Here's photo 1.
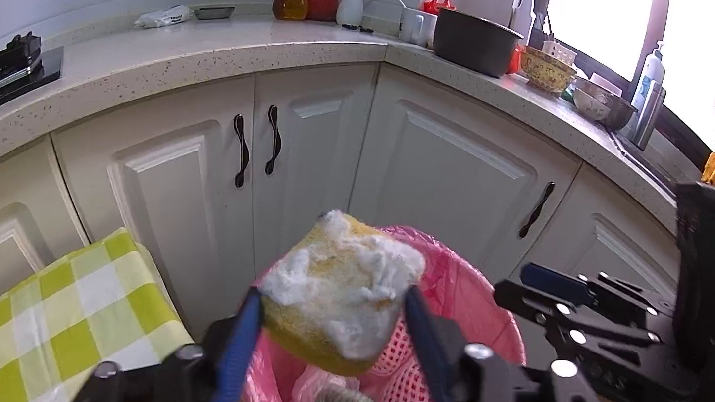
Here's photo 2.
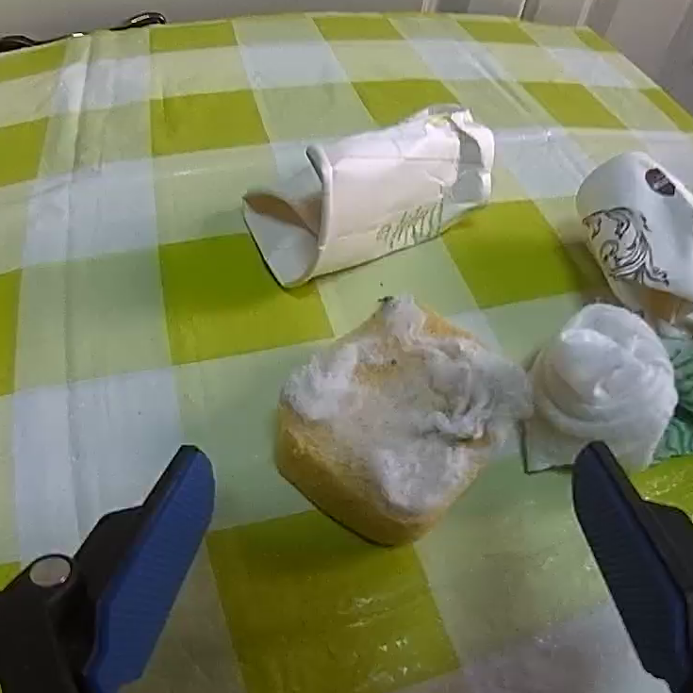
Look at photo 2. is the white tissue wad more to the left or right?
right
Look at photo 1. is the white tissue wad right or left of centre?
left
